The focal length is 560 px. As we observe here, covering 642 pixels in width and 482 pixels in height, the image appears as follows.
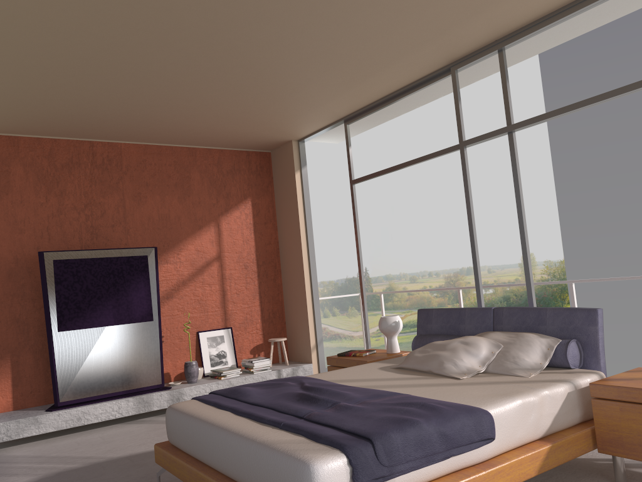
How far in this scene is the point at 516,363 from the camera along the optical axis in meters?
3.60

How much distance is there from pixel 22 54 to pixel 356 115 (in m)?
3.43

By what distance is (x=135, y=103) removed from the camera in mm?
5365

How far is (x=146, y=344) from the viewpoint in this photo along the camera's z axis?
6.03m

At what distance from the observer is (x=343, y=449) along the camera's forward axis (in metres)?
2.33

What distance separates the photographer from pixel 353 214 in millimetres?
6450

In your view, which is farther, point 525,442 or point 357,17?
point 357,17

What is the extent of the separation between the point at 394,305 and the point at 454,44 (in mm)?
19630

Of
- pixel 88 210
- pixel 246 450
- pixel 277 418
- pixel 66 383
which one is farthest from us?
pixel 88 210

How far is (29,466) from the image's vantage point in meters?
4.56

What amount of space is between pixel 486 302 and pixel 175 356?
61.8 ft

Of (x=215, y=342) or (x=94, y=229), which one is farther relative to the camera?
(x=215, y=342)

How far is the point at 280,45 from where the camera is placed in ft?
14.4

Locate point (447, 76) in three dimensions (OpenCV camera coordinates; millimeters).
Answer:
(1187, -1540, 5224)

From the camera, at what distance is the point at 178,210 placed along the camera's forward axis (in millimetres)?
6890

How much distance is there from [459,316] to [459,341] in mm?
648

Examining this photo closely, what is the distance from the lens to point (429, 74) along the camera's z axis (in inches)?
209

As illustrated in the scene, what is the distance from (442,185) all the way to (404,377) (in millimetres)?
20794

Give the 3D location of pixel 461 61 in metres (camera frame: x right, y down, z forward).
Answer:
(1.26, -1.61, 4.99)

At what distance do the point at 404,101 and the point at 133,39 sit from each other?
3.06m

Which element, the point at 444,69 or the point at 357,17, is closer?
the point at 357,17

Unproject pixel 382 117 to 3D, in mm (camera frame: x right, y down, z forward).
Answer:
(729, -1469, 6628)

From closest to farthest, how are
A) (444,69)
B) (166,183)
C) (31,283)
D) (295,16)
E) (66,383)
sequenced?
(295,16) → (444,69) → (66,383) → (31,283) → (166,183)
